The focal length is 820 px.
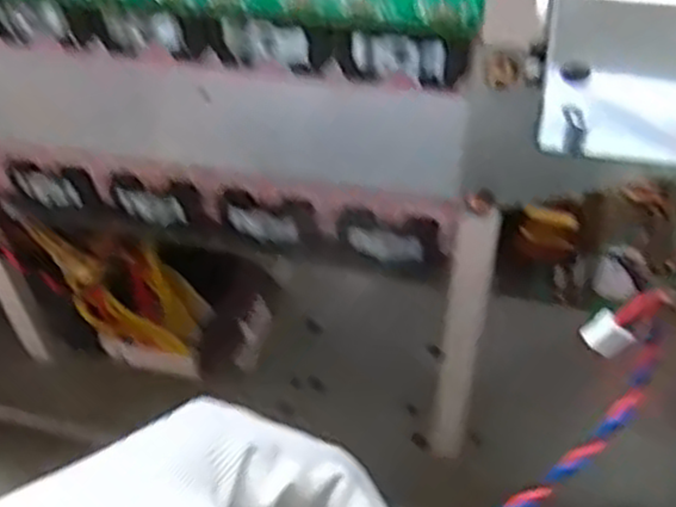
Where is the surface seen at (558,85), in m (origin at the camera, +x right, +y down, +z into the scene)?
(0.059, -0.046, 0.230)

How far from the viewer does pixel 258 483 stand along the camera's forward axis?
0.237 m

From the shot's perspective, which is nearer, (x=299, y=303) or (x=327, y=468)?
(x=327, y=468)

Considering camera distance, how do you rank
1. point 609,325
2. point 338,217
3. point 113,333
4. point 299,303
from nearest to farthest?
point 609,325, point 338,217, point 113,333, point 299,303

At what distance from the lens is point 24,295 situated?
15.51 inches

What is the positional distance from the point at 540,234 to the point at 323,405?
0.629 ft

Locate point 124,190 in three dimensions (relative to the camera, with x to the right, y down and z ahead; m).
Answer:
(-0.084, -0.025, 0.315)

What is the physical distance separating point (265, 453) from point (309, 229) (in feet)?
0.322

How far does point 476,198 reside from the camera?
26.9cm

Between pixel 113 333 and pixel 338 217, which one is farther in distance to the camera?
pixel 113 333

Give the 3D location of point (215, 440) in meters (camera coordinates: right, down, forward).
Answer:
(-0.036, 0.054, 0.237)

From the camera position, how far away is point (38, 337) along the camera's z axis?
1.368ft

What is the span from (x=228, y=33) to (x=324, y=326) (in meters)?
0.238

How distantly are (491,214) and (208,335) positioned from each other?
196 mm

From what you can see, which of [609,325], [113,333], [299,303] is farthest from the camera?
[299,303]

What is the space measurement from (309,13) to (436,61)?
39 mm

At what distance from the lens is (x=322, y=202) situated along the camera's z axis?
30.1cm

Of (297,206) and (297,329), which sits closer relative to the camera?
(297,206)

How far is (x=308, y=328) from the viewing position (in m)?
0.455

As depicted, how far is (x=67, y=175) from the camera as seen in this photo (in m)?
0.320

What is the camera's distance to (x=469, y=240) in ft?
0.934

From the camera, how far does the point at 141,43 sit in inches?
9.89
